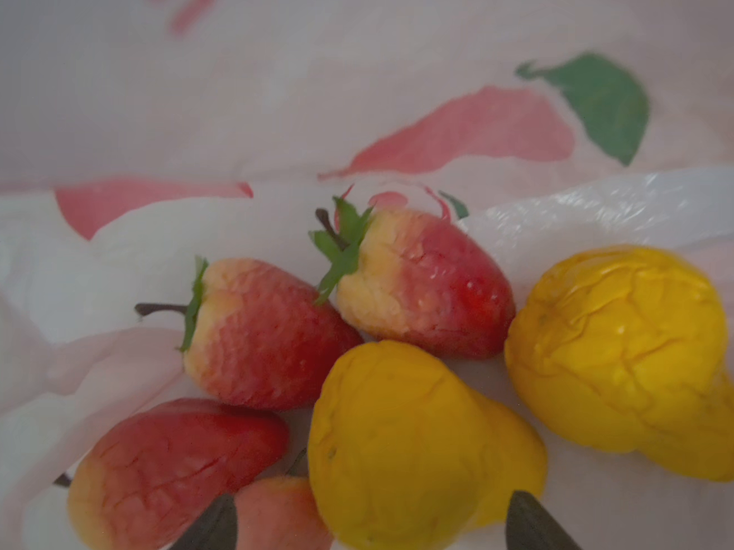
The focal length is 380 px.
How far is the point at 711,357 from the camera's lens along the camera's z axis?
10.9cm

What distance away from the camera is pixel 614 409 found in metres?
0.111

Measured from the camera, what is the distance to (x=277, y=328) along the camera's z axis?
0.135 meters

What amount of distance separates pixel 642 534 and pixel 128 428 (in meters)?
0.188

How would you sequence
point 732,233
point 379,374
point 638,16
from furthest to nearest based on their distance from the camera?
point 638,16
point 732,233
point 379,374

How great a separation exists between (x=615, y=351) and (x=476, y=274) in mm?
46

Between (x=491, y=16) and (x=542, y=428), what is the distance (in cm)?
22.0

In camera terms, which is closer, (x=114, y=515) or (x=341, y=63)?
(x=114, y=515)

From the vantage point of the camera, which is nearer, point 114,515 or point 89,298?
point 114,515

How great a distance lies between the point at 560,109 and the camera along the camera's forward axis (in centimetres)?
20.8

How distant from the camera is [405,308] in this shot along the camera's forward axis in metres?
0.134

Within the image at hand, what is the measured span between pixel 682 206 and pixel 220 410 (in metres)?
0.218

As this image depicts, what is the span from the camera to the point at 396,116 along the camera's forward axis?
0.219m

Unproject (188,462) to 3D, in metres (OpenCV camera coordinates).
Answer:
(-0.063, 0.062, 0.126)

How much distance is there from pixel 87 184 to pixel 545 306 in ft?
0.882

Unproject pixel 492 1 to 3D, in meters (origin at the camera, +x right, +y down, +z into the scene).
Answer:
(0.075, -0.157, 0.243)

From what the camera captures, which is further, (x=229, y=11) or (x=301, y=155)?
(x=229, y=11)

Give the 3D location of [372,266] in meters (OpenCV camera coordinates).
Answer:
(0.002, -0.002, 0.136)

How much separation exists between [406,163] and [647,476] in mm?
162

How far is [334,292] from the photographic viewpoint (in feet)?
0.493

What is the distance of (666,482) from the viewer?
142 mm

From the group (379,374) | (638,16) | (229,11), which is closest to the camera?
(379,374)

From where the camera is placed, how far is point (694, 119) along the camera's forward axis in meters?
0.198
